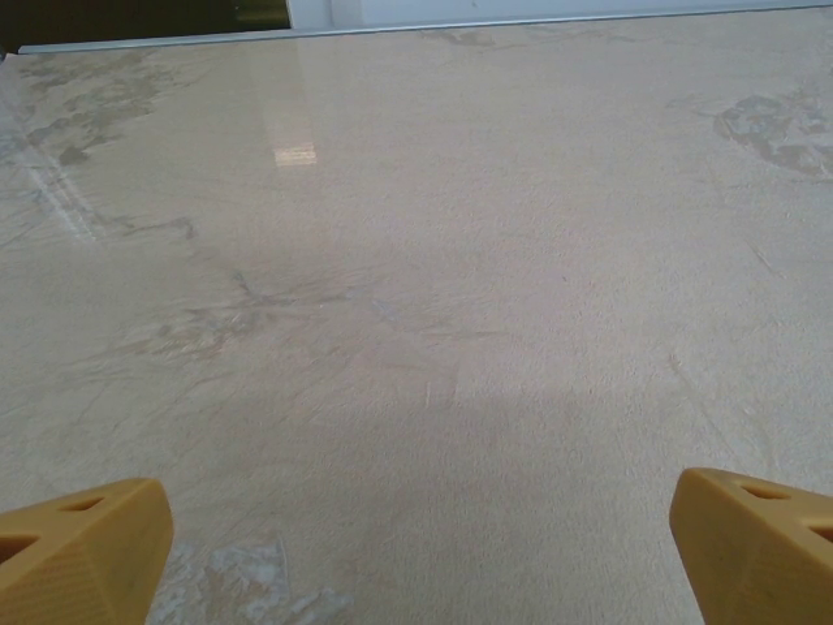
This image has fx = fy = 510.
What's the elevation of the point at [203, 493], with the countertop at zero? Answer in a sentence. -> The point at [203, 493] is 0.0 cm above the countertop.
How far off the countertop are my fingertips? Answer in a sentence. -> To bring its tips level with the countertop, the hand must descend 6.8 cm.
